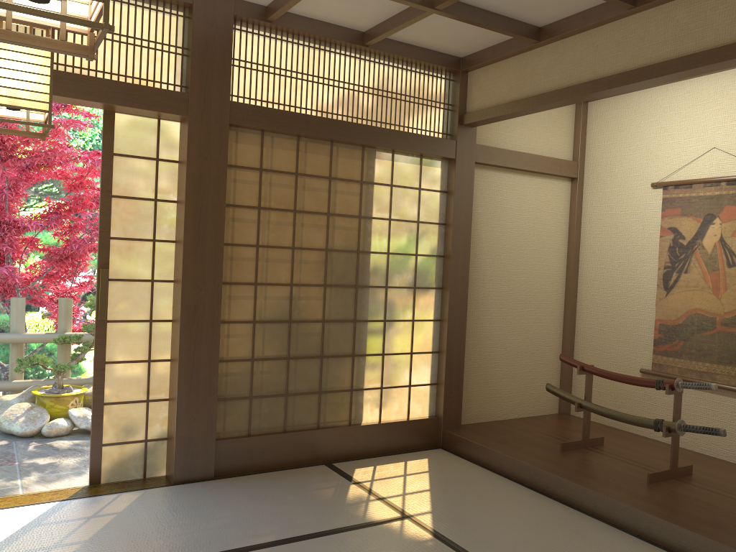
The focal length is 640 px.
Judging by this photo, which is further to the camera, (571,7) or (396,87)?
(396,87)

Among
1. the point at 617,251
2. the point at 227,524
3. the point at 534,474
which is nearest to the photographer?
the point at 227,524

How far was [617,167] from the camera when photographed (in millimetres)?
5317

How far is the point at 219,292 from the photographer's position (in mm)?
3967

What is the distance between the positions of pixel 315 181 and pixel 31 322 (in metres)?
6.67

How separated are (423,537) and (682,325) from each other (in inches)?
107

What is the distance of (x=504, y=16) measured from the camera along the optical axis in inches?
158

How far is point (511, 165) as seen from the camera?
517cm

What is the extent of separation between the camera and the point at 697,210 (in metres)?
4.69

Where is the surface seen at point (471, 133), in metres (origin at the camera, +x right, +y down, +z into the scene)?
(0.80, -1.11, 4.94)

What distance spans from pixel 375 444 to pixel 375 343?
741 mm

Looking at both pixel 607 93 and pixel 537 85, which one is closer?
pixel 607 93

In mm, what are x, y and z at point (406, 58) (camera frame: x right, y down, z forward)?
(279, -1580, 4632)

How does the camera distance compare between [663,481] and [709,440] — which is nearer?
[663,481]

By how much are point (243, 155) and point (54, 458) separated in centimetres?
257

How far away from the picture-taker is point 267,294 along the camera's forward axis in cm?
423

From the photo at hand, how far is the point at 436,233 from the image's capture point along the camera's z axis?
4.93 m

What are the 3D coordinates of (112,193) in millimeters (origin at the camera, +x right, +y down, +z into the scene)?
(-1527, -492, 3809)

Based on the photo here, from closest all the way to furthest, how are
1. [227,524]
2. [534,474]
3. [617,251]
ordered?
[227,524]
[534,474]
[617,251]

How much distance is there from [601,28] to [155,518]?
3.78 m

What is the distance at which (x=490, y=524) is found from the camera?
3495 millimetres

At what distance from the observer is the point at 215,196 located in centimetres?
393

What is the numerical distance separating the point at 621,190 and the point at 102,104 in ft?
13.1
